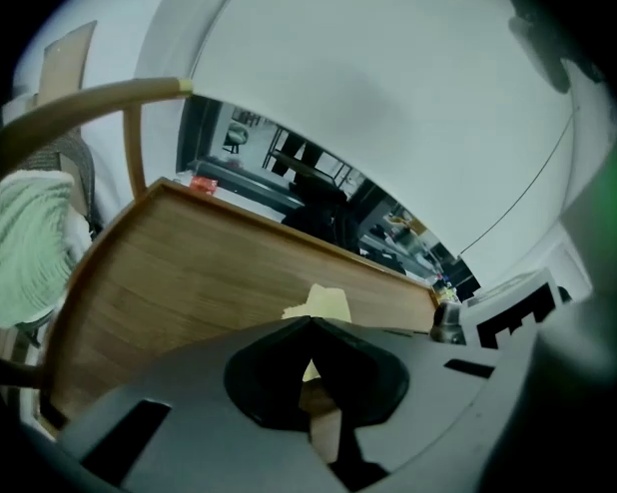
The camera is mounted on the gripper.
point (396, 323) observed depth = 22.5 cm
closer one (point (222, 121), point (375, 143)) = point (375, 143)
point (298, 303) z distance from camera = 16.5 cm
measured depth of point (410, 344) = 5.7 cm
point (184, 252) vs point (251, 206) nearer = point (184, 252)
